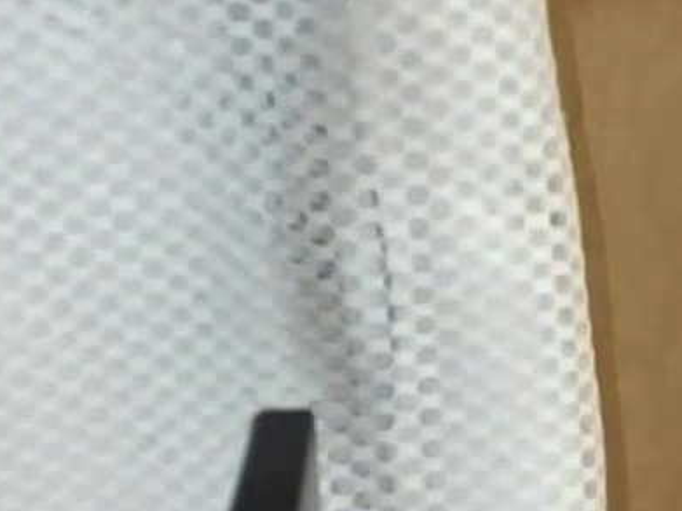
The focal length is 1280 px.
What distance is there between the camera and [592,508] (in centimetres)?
25.9

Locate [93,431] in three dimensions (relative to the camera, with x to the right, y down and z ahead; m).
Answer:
(-0.052, 0.037, 0.272)

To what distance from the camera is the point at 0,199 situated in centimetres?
26.6

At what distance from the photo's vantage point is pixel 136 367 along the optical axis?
270 mm

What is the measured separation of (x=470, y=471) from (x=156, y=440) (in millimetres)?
66

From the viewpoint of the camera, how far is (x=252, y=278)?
265mm

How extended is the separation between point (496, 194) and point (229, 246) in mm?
56

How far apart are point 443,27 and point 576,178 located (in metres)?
0.051

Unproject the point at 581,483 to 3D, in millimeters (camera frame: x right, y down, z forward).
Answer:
(50, 47, 258)

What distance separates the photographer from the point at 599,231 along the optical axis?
0.913 ft

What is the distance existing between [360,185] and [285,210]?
0.016 m

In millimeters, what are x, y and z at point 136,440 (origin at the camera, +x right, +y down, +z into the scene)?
(-43, 39, 271)

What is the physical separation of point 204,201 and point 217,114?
0.018 meters

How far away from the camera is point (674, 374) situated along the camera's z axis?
27.9 centimetres

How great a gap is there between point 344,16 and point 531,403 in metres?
0.085

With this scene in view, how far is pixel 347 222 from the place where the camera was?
0.259 m

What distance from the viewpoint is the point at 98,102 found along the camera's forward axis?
0.262 metres

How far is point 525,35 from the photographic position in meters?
0.252
